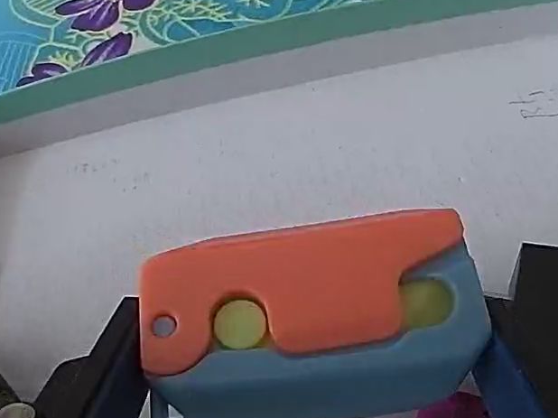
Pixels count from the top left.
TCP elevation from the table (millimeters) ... 30
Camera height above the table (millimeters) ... 157
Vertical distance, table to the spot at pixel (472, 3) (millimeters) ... 22
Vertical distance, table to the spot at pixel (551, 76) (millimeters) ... 0
